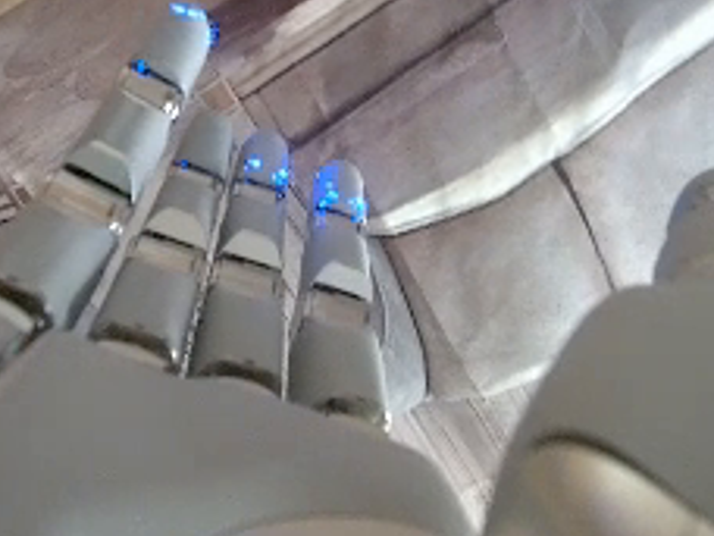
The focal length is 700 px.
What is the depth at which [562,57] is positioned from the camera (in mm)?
558

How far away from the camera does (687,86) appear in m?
0.608

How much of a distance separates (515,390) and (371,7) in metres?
0.330

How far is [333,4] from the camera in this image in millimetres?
520

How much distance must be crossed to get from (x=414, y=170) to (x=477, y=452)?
278mm

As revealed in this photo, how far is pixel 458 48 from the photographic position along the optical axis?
1.765ft

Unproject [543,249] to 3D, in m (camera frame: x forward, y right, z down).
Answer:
(0.591, 0.151, -0.016)

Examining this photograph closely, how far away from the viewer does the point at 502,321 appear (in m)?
0.606

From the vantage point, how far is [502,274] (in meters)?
0.590

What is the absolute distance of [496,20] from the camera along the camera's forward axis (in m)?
0.541

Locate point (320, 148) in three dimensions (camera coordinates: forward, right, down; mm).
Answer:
(544, -30, -87)

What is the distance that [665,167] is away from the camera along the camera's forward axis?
0.618 metres

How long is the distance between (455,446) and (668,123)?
0.328 metres

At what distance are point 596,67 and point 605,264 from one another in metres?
0.155

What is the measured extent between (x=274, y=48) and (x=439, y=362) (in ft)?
0.971

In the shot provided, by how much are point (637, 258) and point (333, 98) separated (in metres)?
0.300

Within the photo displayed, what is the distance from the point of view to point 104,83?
0.527 m

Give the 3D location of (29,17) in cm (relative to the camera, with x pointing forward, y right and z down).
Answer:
(50.0, -24.8, -17.5)
